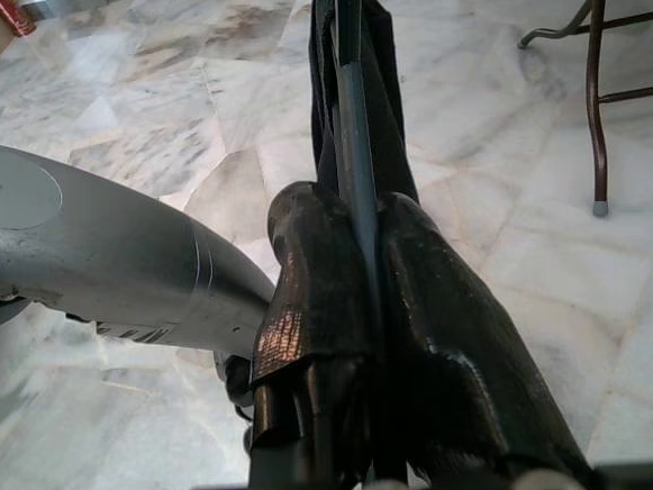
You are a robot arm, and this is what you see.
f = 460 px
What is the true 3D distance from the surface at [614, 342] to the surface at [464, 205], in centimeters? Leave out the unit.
35.3
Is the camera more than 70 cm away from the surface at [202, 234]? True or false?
False
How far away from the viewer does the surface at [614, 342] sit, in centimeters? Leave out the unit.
78.7
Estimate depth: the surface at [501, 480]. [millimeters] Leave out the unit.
65
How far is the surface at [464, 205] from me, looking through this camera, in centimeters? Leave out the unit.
91.1
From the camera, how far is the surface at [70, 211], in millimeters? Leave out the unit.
231
